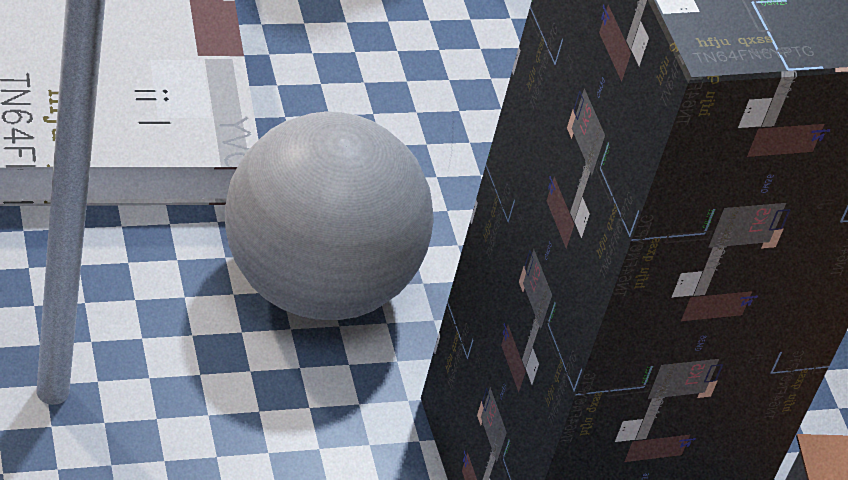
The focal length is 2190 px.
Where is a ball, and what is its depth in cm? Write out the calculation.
Location: (329, 216)
Endpoints: (225, 216), (432, 216)
Span in the image = 432 - 225 = 207 px
Actual span ≈ 5.5 cm
Depth = focal length · actual span / span in the image = 2190 · 5.5 / 207 = 58.2 cm
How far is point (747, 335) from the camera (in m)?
0.486
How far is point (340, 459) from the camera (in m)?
0.577
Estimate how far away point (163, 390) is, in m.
0.583
